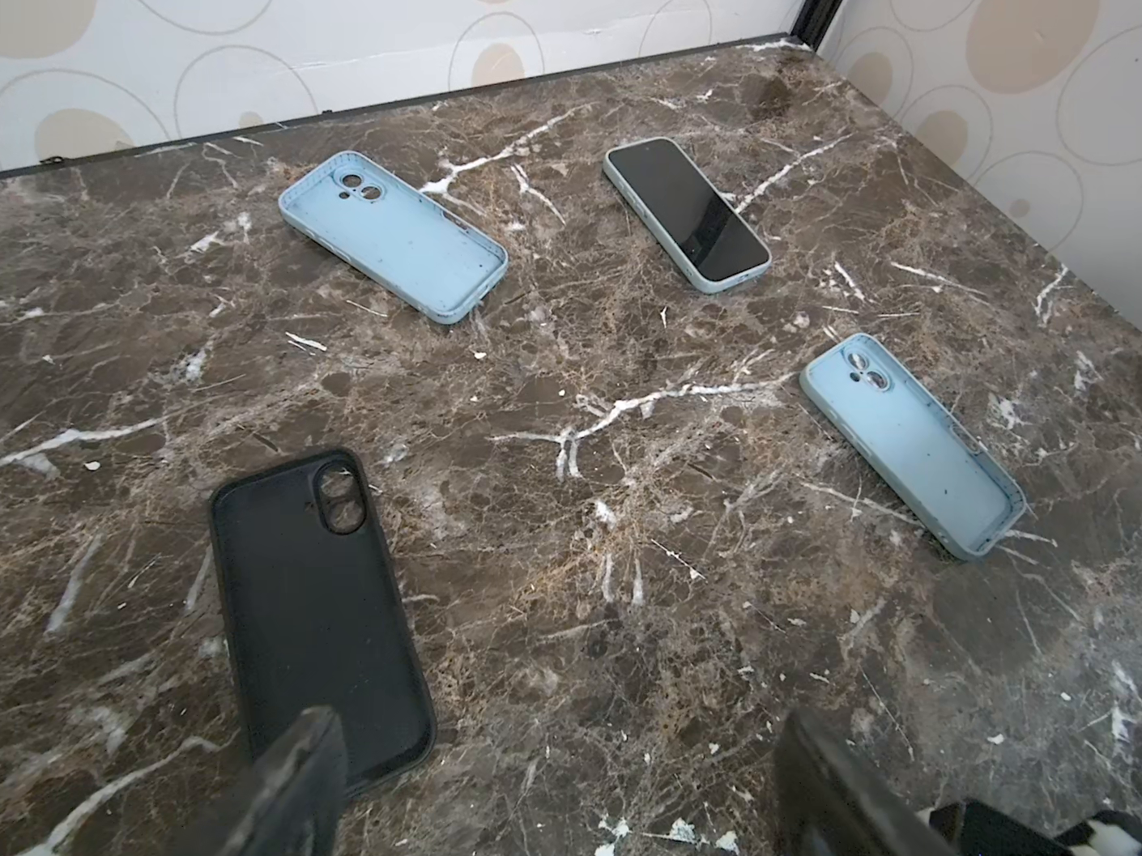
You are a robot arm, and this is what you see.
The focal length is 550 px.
<question>Report the longest visible dimension of the black phone case at pixel column 308, row 587. Report lengths in inches.</question>
<answer>5.9 inches</answer>
<question>Estimate the camera's range to the black phone case at pixel column 308, row 587. Report lengths in inches.</question>
<answer>10.2 inches</answer>
